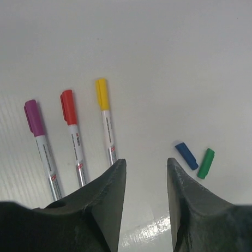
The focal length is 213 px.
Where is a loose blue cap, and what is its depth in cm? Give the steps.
Pixel: (187, 156)
Endpoints: (178, 143), (196, 169)
Apparent span = sqrt((196 - 178)^2 + (169 - 143)^2) = 32 px
Actual span: about 4.2 cm
Distance from the camera = focal length * actual span / apparent span = 213 * 4.2 / 32 = 28.0 cm
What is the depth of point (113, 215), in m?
0.103
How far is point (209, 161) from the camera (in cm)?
29.0
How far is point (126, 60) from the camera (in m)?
0.283
